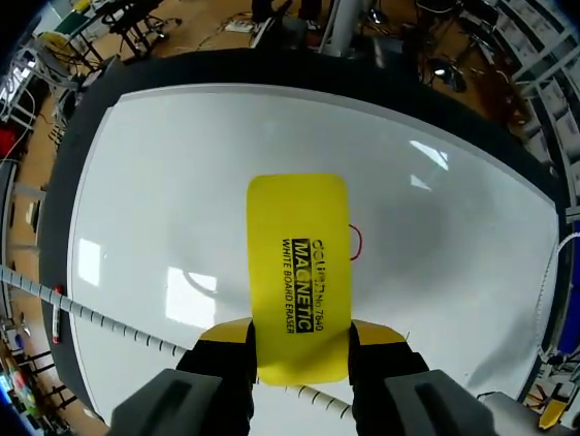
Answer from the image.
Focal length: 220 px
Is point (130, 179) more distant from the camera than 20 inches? no
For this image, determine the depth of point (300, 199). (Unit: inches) Somewhere near 3.8 inches.
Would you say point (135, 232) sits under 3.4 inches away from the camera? no
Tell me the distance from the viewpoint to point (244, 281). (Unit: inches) 7.3 inches.
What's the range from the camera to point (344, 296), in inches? About 3.5 inches from the camera.
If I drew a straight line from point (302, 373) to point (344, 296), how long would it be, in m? Just about 0.043 metres.
